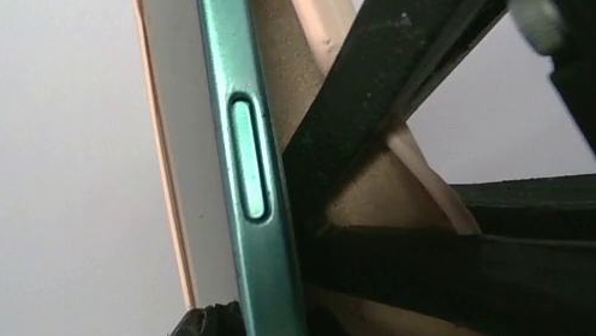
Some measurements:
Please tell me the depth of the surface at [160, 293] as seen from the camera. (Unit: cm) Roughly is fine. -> About 38 cm
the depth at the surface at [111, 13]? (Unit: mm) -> About 326 mm
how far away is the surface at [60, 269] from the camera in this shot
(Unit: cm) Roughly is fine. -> About 36 cm
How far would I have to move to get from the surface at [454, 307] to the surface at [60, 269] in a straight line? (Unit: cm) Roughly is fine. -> About 35 cm
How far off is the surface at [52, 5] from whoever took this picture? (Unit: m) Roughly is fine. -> About 0.31 m
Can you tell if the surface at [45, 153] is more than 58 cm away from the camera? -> No
